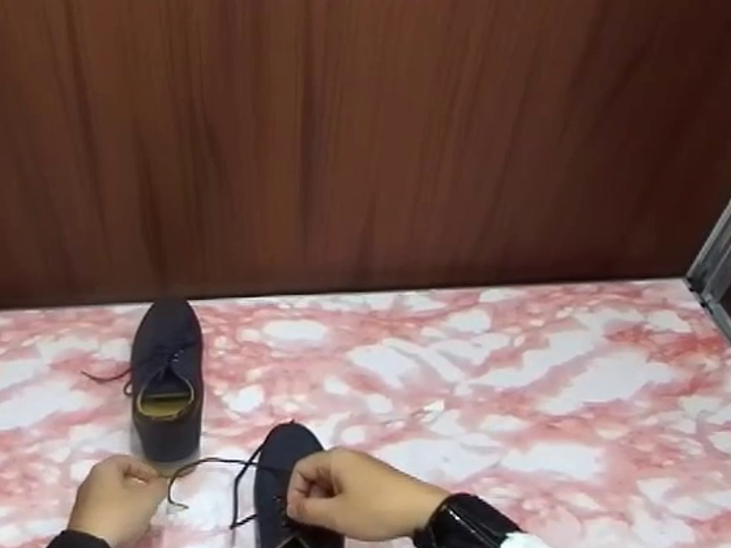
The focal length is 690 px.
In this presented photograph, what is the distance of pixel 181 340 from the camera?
31.01 inches

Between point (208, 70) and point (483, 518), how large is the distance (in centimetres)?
52.9

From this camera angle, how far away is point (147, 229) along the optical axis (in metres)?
0.88

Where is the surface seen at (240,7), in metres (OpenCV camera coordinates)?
(-0.129, -0.279, 0.721)

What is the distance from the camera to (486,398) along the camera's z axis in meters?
0.88

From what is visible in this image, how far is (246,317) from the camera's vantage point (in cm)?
93.5

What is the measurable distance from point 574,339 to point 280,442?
1.389 feet

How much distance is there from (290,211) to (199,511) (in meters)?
0.40

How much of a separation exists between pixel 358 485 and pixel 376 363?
0.33m

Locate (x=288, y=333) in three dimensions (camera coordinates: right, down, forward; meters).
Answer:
(-0.101, 0.079, 0.925)

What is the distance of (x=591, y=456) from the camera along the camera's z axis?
32.99 inches

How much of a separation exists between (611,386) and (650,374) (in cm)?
5.2

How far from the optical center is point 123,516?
22.94 inches

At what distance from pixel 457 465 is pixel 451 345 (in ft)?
0.58

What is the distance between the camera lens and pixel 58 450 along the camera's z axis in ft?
2.44

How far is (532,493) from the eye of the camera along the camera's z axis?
794mm

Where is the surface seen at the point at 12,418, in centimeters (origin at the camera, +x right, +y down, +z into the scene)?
(-42.7, 17.7, 76.8)

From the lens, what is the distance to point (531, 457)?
0.83 metres
